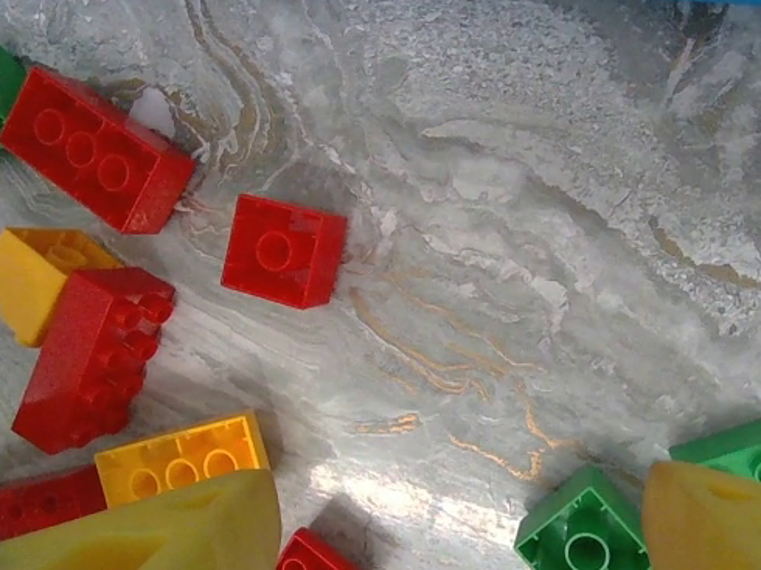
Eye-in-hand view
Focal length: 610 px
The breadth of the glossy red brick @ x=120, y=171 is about 3.4 cm.
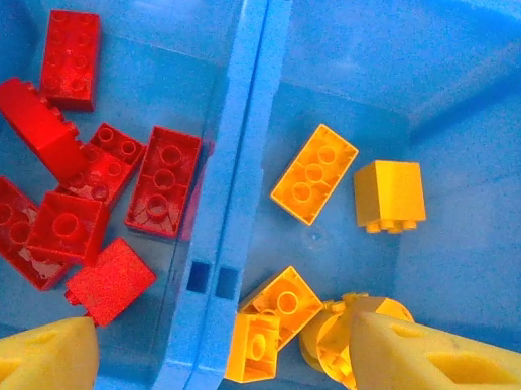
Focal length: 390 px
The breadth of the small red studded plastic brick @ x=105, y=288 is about 3.9 cm.
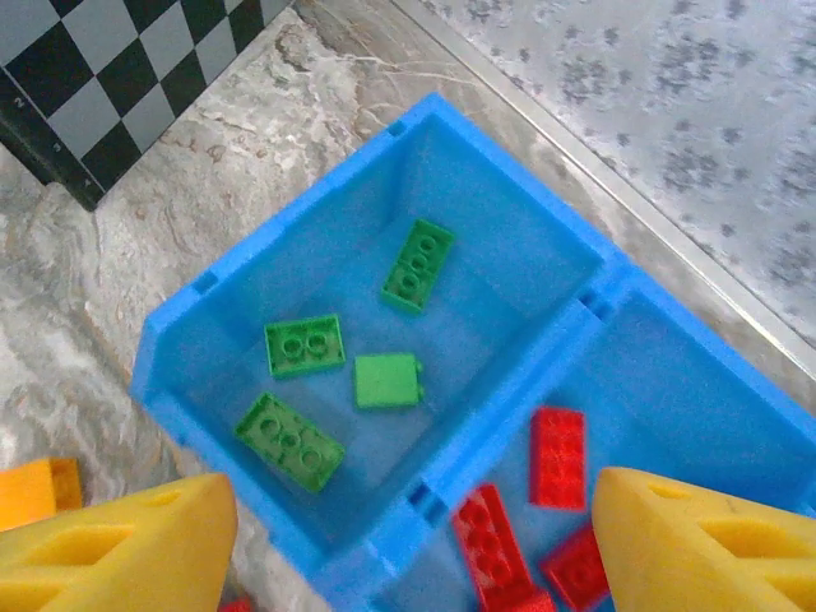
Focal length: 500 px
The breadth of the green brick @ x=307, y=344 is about 3.4 cm.
